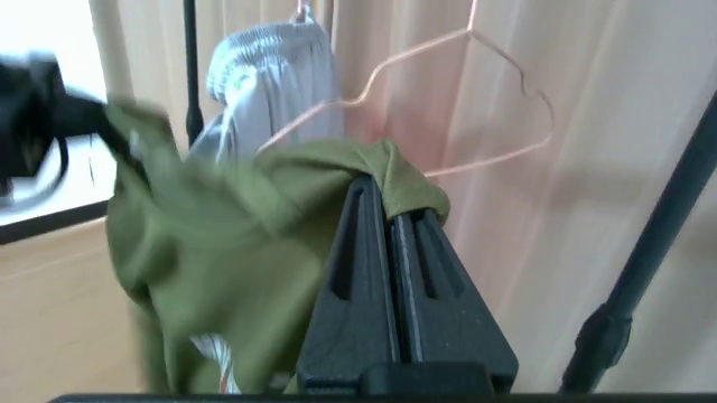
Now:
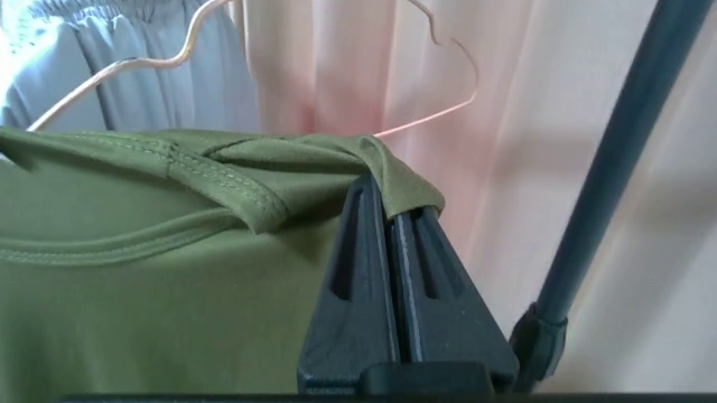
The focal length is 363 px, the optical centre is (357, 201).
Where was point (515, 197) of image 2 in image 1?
[570, 223]
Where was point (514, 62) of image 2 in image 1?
[578, 108]
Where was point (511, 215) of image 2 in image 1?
[565, 239]
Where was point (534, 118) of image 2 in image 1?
[593, 156]
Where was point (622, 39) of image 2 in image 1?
[676, 96]
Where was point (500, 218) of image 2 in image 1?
[554, 241]
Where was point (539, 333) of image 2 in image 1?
[608, 327]
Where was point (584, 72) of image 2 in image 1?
[640, 120]
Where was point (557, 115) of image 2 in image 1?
[614, 155]
